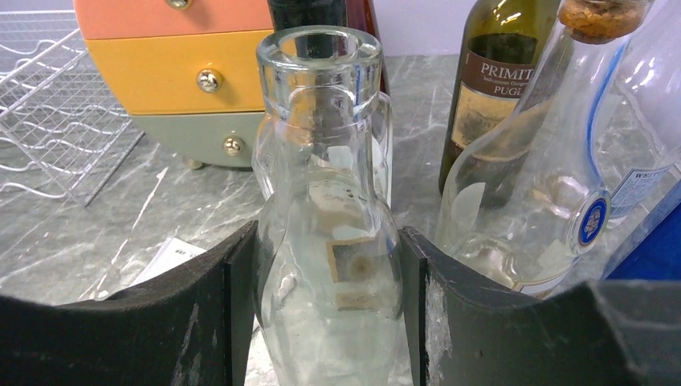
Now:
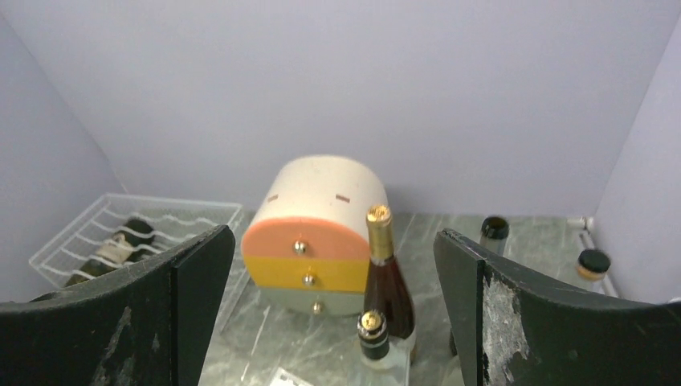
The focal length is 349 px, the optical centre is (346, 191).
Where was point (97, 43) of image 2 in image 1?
out of view
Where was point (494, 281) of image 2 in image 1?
on the gripper
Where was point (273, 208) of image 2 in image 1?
out of view
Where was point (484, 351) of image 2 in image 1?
on the gripper
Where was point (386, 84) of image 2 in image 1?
out of view
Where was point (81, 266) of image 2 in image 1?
out of view
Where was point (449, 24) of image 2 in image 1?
out of view
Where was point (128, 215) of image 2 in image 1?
out of view
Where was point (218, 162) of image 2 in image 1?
out of view
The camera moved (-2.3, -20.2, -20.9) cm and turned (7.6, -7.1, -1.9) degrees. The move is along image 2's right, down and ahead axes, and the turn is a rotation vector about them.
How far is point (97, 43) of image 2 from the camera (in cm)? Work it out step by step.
Match in image 1: out of view, so can't triangulate
Depth ≈ 70.6 cm
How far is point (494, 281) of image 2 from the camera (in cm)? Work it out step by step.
Match in image 1: it moves with the camera, so can't triangulate
Depth ≈ 8.9 cm
